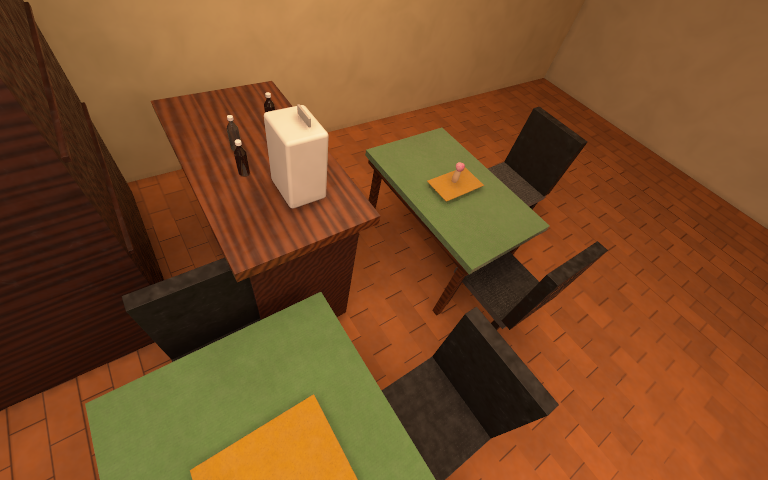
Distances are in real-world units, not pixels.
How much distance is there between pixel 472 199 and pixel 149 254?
6.832ft

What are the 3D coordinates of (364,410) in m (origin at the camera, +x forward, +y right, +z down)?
(1.400, -0.078, 0.682)

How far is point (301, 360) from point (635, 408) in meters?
2.309

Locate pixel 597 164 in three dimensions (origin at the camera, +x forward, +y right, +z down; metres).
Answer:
(4.072, 2.483, -0.878)

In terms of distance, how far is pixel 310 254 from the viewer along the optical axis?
5.356 ft

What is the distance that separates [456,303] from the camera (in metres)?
2.632

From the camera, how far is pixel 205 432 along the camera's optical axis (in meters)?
1.271

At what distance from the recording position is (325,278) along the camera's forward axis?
189.4cm

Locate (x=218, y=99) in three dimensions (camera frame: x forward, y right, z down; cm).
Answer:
(195.1, -92.2, -78.3)

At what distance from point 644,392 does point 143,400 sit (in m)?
2.973

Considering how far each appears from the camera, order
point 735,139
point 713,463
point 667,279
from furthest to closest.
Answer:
point 735,139 → point 667,279 → point 713,463

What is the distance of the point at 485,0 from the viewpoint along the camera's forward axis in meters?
3.543

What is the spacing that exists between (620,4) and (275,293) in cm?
517.3

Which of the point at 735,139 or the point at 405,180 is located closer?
the point at 405,180

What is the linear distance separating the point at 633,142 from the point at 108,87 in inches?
216.36

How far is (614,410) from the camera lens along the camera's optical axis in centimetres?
232.5

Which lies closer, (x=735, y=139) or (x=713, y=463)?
(x=713, y=463)

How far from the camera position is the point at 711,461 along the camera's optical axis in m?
2.225

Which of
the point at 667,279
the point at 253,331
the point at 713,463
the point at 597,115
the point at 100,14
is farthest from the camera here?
the point at 597,115

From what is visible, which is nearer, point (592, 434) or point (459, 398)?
point (459, 398)

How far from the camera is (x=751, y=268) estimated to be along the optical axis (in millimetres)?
3400

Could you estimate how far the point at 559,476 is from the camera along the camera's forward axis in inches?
80.11

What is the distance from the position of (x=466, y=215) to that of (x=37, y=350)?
2307 mm
